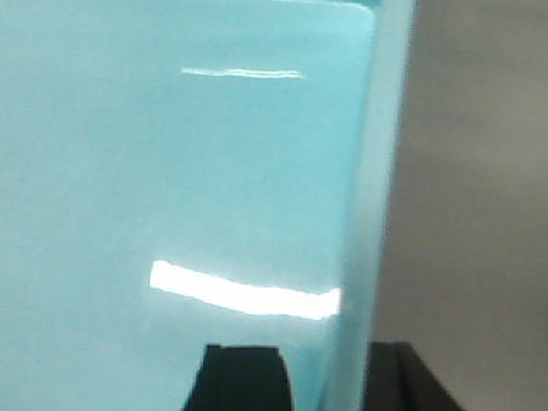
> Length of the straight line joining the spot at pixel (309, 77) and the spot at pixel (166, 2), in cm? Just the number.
4.7
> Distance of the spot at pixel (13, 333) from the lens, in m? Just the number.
0.181
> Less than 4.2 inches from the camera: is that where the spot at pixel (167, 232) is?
no
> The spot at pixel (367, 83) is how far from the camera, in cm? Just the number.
19.4
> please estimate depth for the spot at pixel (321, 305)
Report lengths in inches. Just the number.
7.5
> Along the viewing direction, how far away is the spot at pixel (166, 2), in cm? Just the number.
20.1
